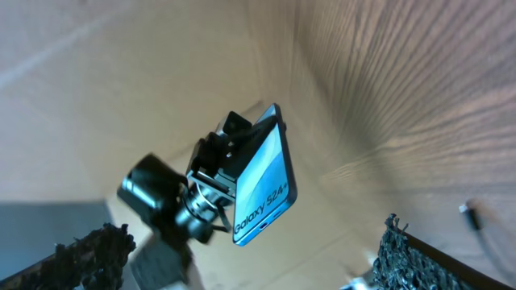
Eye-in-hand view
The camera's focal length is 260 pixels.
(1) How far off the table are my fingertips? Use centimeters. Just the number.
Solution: 17.7
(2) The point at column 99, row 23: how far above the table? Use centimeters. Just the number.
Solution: 24.0
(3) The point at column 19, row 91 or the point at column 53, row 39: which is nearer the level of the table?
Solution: point at column 53, row 39
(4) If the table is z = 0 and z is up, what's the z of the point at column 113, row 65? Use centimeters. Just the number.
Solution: 27.7
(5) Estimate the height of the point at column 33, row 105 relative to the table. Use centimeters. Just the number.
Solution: 42.7
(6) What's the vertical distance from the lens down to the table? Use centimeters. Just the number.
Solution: 16.2
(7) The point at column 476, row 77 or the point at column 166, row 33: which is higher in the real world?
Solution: point at column 166, row 33
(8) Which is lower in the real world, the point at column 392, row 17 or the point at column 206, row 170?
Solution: point at column 392, row 17
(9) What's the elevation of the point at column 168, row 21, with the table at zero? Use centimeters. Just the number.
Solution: 14.9
